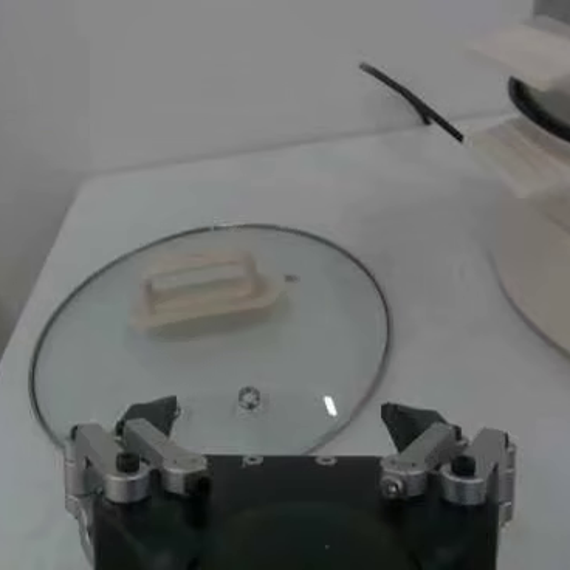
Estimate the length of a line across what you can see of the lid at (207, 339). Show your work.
True size ≈ 27.9 cm
Endpoints: (39, 339), (389, 339)
Size in pixels = 389 - 39 = 350 px
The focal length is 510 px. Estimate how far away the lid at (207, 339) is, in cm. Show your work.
Depth = focal length · true size / size in pixels = 510 · 27.9 / 350 = 40.7 cm
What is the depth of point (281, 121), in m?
0.64
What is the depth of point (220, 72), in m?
0.59
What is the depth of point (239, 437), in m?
0.32
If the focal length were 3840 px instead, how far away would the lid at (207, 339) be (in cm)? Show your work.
Depth = focal length · true size / size in pixels = 3840 · 27.9 / 350 = 306.1 cm
